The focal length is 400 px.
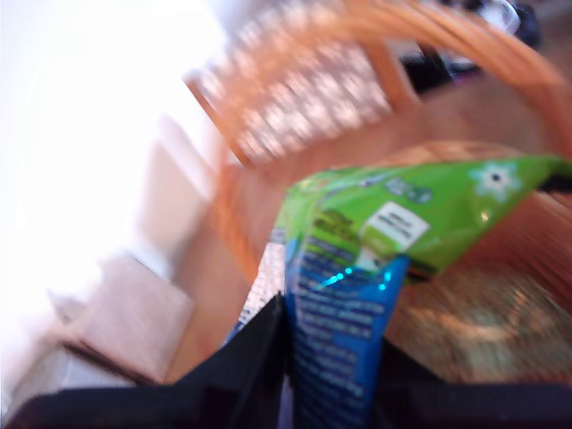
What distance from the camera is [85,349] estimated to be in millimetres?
474

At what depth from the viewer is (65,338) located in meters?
0.459

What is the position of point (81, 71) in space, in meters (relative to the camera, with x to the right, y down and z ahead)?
(-0.303, -0.213, 0.585)

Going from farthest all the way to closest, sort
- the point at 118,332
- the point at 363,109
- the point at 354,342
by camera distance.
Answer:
the point at 363,109
the point at 118,332
the point at 354,342

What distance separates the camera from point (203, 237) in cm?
66.1

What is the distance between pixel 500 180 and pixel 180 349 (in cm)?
50.2

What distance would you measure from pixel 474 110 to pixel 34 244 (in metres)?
0.560

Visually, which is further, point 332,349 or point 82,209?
point 82,209

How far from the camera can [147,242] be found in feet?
2.132

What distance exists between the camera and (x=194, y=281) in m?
0.596

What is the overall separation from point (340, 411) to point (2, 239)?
1.784 feet

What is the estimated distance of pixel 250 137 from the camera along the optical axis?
27.86 inches

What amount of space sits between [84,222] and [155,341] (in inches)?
7.73

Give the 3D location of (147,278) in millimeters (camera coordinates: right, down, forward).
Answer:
(-190, 78, 533)

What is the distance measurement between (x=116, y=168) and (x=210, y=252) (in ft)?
0.631

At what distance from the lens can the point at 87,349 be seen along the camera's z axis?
473mm

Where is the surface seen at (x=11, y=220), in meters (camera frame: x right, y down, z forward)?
(-0.347, 0.001, 0.500)

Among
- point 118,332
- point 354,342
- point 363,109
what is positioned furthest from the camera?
point 363,109

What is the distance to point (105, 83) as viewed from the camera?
2.015ft

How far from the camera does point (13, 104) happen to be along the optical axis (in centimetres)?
51.4

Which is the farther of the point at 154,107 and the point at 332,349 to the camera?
the point at 154,107

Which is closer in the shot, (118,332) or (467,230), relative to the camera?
(467,230)

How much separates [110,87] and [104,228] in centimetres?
21.7
